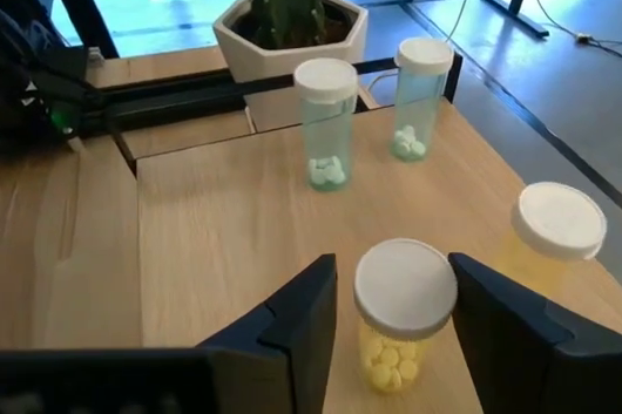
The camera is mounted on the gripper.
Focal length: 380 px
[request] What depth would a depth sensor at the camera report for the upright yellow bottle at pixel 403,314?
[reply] 0.088 metres or so.
